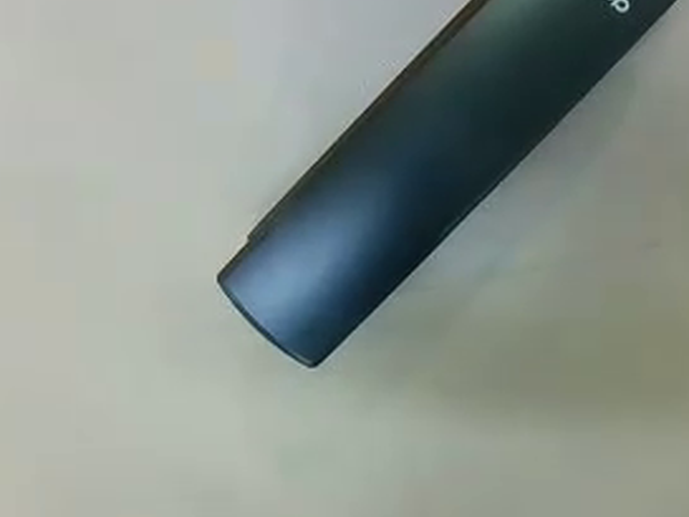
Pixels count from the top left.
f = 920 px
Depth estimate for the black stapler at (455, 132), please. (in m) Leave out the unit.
0.203

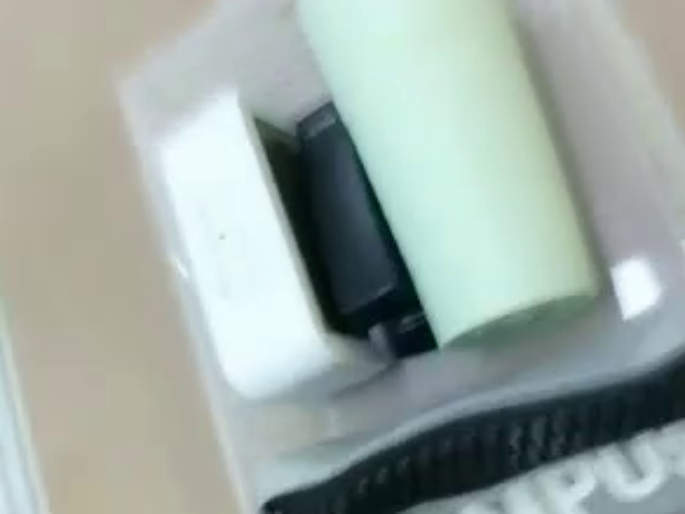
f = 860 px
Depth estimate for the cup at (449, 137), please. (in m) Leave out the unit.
0.302

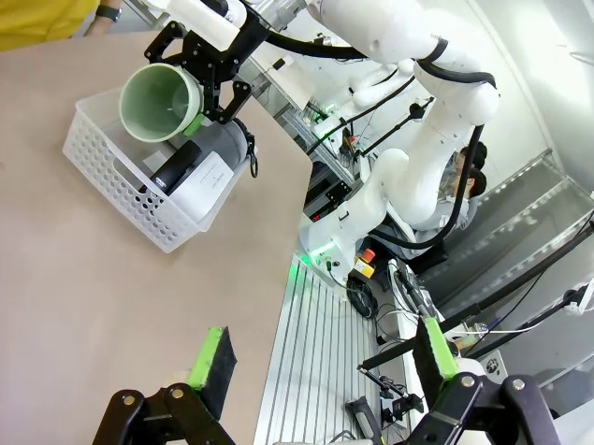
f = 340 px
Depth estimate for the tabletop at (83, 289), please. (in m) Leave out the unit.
0.286

